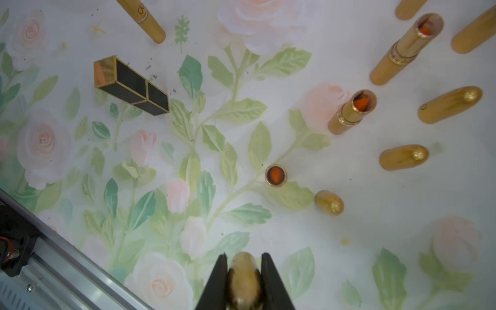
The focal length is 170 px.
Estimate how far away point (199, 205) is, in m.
0.205
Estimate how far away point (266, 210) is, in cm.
18.9
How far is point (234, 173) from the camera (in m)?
0.199
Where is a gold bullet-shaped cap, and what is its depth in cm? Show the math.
Location: (407, 156)
Edges: (402, 146), (406, 168)
Apparent size = sqrt((406 - 402)**2 + (168 - 146)**2) = 22 px
Actual size ~ 1.8 cm
Distance from the camera = focal length * actual size / apparent size = 170 * 1.8 / 22 = 13.9 cm
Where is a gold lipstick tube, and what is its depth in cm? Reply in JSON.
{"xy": [426, 28], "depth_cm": 11.9}
